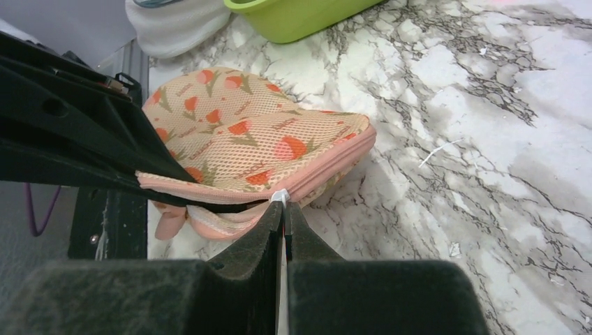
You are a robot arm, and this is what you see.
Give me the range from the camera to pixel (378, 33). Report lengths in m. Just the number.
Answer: 0.350
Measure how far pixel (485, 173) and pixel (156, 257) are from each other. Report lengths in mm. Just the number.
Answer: 321
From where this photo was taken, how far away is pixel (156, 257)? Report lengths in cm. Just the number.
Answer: 32.1
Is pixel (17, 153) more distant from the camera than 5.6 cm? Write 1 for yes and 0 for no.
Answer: 1
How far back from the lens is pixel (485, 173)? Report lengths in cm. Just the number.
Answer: 22.7
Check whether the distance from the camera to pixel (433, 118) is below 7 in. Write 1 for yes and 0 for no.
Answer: 0
